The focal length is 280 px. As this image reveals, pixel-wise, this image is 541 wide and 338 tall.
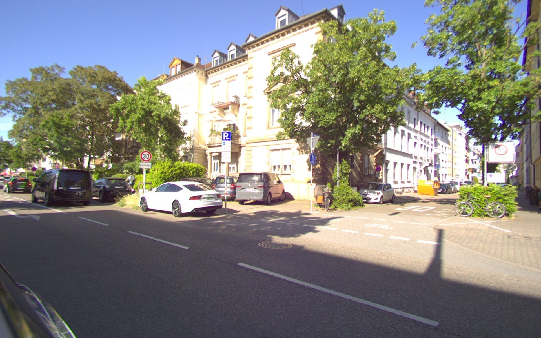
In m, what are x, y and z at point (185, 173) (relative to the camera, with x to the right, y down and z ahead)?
(-6.88, 0.42, 23.94)

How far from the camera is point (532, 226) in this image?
9975 millimetres

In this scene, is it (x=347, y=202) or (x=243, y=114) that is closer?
(x=347, y=202)

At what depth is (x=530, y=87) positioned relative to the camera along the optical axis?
11204 mm

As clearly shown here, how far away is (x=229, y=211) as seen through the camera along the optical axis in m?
14.0

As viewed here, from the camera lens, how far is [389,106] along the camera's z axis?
15583 millimetres

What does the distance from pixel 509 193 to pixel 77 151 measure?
1246 inches

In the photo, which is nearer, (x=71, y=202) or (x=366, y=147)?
(x=71, y=202)

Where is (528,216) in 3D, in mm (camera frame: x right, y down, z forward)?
(13091, 2336, 14041)

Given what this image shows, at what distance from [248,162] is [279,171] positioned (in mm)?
2994

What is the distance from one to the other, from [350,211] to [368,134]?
4.20m

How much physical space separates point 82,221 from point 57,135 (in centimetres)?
2101

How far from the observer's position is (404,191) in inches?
1376

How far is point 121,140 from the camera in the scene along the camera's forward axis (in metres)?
46.5

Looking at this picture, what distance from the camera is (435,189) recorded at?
32242 mm

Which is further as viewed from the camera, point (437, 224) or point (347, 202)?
point (347, 202)

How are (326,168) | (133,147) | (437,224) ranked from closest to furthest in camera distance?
(437,224)
(326,168)
(133,147)

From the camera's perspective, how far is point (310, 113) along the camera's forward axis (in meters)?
13.9

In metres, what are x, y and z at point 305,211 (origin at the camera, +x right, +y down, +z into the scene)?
(1.97, 2.15, 14.25)

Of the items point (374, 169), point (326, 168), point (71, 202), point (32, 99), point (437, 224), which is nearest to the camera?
point (437, 224)

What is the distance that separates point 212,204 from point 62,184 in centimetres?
815

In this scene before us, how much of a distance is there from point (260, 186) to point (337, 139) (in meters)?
4.95

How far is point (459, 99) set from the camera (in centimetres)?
1547
